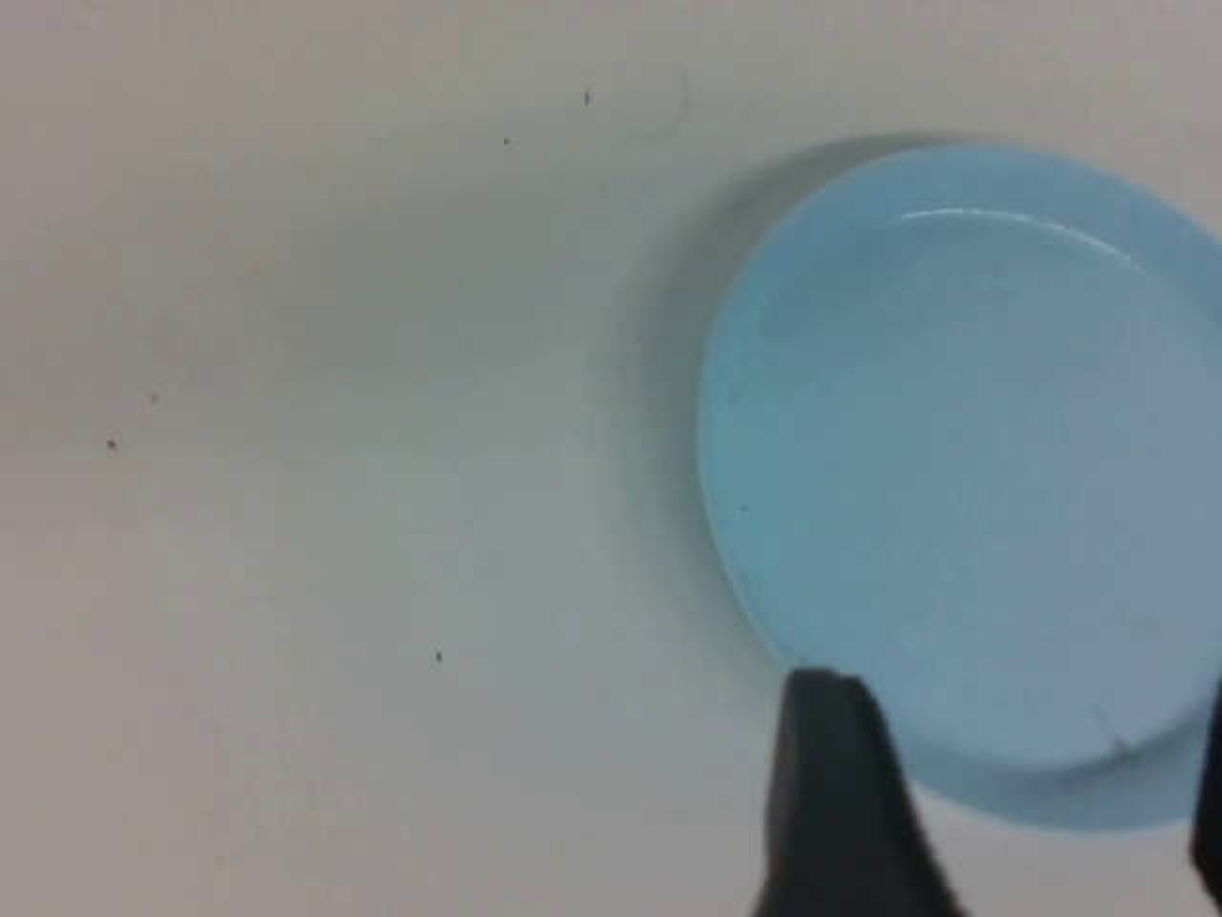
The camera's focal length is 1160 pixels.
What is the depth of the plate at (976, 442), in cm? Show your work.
Real span: about 18.2 cm
Opposite edges: (959, 146), (959, 799)
Span in the image = 799 - 146 = 653 px
Depth = focal length * real span / span in the image = 1160 * 18.2 / 653 = 32.3 cm
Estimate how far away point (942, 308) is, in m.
0.328
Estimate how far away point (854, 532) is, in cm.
30.1
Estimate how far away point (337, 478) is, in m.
0.285
